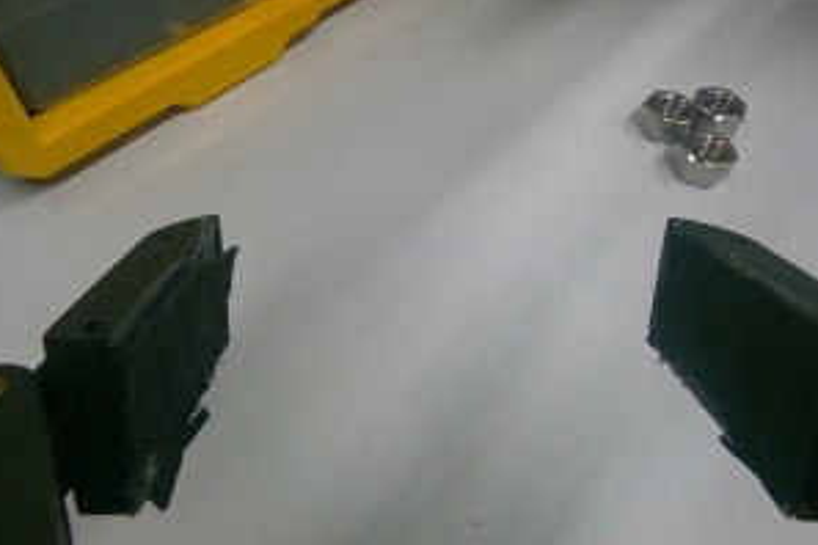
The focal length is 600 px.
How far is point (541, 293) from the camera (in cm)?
20.9
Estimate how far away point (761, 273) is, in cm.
7.9
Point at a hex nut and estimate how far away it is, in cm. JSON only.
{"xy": [703, 158], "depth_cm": 24.0}
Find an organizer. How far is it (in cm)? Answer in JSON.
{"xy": [64, 6], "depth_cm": 20.9}
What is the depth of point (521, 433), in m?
0.18
